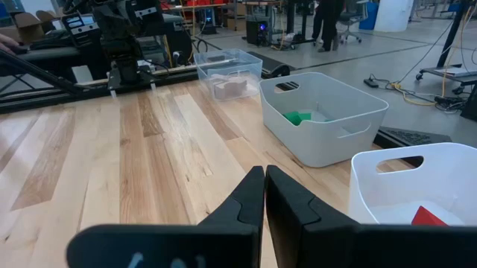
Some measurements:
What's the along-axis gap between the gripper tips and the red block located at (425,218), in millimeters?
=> approx. 93mm
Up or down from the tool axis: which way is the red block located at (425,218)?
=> down
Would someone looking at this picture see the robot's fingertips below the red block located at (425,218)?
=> no
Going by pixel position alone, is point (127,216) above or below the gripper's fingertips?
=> below
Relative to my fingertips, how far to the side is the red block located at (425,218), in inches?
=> 6.7in right
